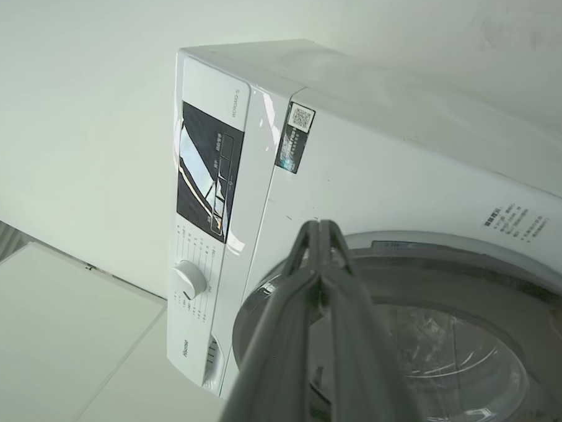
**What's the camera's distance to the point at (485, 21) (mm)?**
636 millimeters.

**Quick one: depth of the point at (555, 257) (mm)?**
260 millimeters.

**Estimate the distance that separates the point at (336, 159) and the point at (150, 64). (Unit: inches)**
40.3 inches.

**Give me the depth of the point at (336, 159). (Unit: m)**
0.293 meters.

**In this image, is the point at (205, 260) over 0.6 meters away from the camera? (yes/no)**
No.

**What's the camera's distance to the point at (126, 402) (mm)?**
1268 millimeters.

